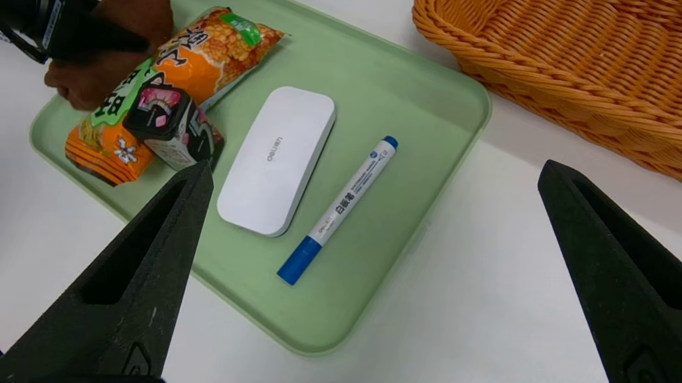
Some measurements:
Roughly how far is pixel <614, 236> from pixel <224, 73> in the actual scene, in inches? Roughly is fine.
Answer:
Approx. 14 in
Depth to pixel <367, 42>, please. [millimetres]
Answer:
Approx. 411 mm
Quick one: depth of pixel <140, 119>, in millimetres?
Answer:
Approx. 313 mm
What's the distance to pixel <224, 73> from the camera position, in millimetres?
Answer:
Approx. 377 mm
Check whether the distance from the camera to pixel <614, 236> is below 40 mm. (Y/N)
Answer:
N
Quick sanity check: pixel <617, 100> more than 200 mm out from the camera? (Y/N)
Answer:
Y
